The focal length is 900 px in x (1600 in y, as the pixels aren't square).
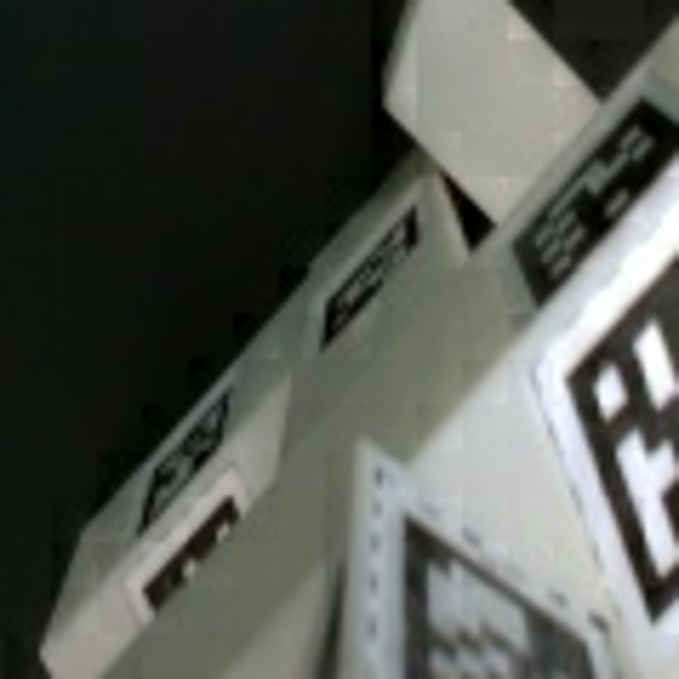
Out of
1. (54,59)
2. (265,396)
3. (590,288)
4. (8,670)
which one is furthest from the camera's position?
(8,670)

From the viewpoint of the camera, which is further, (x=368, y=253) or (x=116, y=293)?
(x=116, y=293)

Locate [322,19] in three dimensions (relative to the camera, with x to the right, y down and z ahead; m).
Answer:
(-0.003, -0.037, 0.188)

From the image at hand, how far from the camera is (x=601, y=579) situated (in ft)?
0.321

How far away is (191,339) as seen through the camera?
19.9 cm

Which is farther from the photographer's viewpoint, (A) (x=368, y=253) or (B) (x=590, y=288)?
(A) (x=368, y=253)

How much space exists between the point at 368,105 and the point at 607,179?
93mm

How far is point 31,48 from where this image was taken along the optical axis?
192mm

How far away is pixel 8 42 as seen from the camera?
19.2 cm

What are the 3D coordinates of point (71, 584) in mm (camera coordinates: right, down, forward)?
(-55, 29, 193)

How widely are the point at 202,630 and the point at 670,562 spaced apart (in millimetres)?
57

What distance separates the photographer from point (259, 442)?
6.77 inches

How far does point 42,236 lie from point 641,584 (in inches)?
5.55

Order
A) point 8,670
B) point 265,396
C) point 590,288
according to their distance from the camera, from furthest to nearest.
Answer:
point 8,670 > point 265,396 > point 590,288

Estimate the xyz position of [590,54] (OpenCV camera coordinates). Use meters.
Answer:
(0.053, -0.034, 0.187)

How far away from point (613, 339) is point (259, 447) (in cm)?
9.1

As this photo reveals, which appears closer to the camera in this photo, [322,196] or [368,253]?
[368,253]

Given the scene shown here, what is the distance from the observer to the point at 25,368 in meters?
0.202

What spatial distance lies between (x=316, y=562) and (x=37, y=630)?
128mm

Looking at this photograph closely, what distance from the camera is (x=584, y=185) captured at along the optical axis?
4.23 inches

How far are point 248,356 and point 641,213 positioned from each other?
115 mm

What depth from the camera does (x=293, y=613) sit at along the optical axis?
0.334ft

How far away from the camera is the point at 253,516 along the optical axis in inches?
4.96
